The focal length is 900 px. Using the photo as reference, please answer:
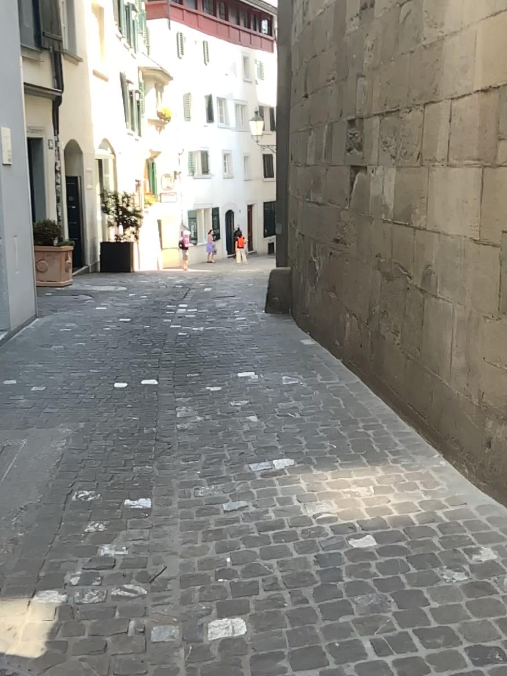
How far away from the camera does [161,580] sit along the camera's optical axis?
9.82 ft

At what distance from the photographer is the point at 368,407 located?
490cm

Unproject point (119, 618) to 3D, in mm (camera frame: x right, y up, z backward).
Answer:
(-401, -837, -2754)

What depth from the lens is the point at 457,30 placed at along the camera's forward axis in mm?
3746

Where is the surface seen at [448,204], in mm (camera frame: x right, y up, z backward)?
(859, 588, -3894)

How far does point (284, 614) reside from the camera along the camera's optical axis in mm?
2721

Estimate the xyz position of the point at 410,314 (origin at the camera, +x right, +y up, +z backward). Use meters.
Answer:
(0.79, 0.12, -4.51)

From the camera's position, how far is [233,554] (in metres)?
3.15

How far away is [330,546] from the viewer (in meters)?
3.15

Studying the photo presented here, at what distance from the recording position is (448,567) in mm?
2921

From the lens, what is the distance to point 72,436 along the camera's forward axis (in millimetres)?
4583

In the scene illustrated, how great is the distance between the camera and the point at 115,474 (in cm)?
401
